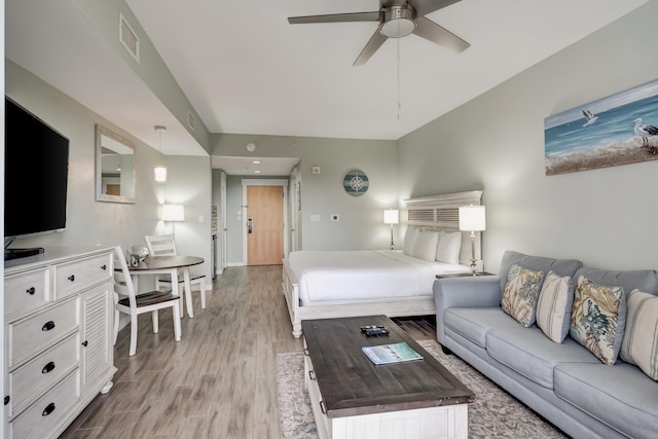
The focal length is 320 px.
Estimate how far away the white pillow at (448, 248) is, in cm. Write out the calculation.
Opposite edges: (448, 232), (448, 263)
Real size across the line of sight ≈ 36.0 cm
Size in pixels = 263 - 232 = 31 px
Distance = focal length * real size / size in pixels = 320 * 36.0 / 31 = 371.6 cm
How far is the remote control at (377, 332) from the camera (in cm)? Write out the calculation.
Opposite edges: (363, 333), (389, 331)
Real size across the line of sight ≈ 16.8 cm
Size in pixels = sqrt((389 - 363)^2 + (333 - 331)^2) = 26 px
Distance = focal length * real size / size in pixels = 320 * 16.8 / 26 = 206.8 cm
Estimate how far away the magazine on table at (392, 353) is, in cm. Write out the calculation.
Opposite edges: (362, 348), (423, 358)
Real size across the line of sight ≈ 34.5 cm
Size in pixels = sqrt((423 - 362)^2 + (358 - 348)^2) = 62 px
Distance = focal length * real size / size in pixels = 320 * 34.5 / 62 = 178.1 cm
